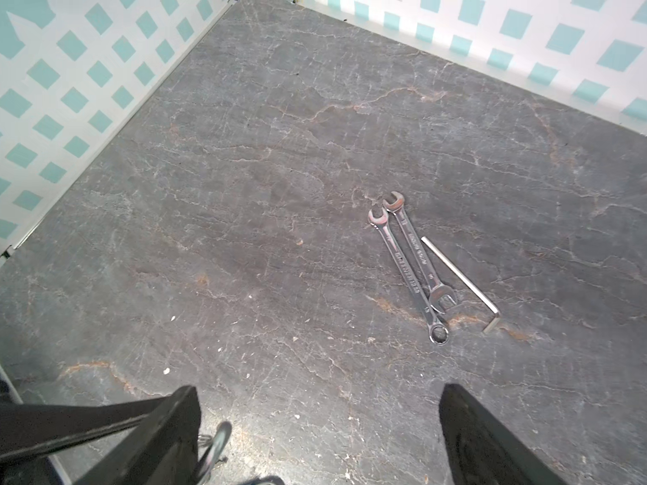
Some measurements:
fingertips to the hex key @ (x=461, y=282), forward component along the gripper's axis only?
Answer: 20.7 centimetres
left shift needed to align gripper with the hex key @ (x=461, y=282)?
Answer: no
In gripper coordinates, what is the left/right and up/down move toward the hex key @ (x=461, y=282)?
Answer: 16.4 centimetres right, 9.5 centimetres down
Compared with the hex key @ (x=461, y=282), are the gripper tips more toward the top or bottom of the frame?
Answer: bottom
